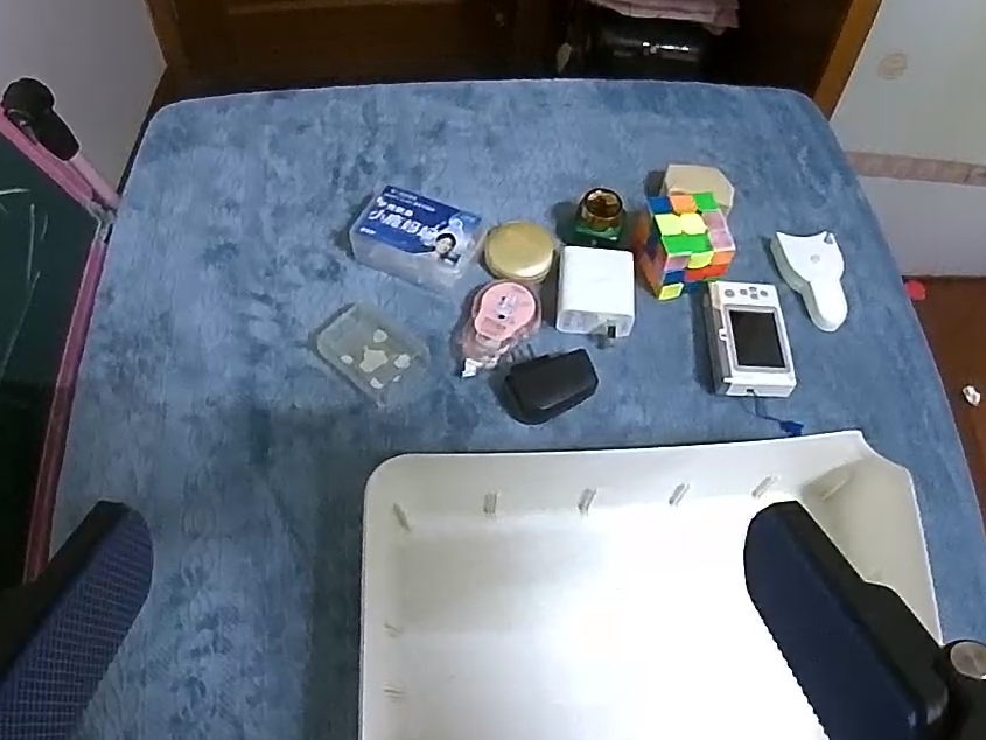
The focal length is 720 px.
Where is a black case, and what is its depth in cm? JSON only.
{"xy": [549, 385], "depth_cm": 44.8}
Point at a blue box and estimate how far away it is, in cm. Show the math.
Pixel: (417, 236)
Opposite edges: (399, 281), (430, 198)
Size in the image = √((430 - 399)² + (281 - 198)²) = 89 px
Physical size ≈ 6.4 cm
Distance = focal length × physical size / size in the image = 720 × 6.4 / 89 = 51.8 cm
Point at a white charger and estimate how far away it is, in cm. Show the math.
Pixel: (596, 290)
Opposite edges: (591, 336), (600, 249)
Size in the image = √((600 - 591)² + (336 - 249)²) = 87 px
Physical size ≈ 6.1 cm
Distance = focal length × physical size / size in the image = 720 × 6.1 / 87 = 50.5 cm
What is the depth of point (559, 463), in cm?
36.7
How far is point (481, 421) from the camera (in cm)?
45.7
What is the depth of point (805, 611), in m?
0.082
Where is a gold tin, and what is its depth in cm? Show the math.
Pixel: (521, 249)
Opposite edges: (482, 243), (555, 258)
Size in the image = √((555 - 482)² + (258 - 243)²) = 75 px
Physical size ≈ 5.4 cm
Distance = focal length × physical size / size in the image = 720 × 5.4 / 75 = 51.8 cm
